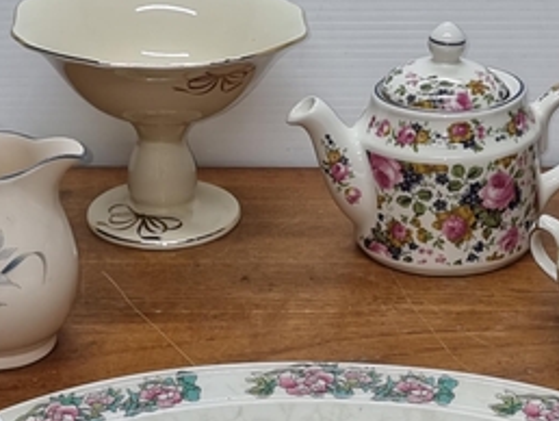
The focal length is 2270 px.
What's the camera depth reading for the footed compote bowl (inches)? 44.0
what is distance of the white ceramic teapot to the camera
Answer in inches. 43.6
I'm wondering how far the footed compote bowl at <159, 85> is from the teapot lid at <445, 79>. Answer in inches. 5.5
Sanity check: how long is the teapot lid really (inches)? 2.6
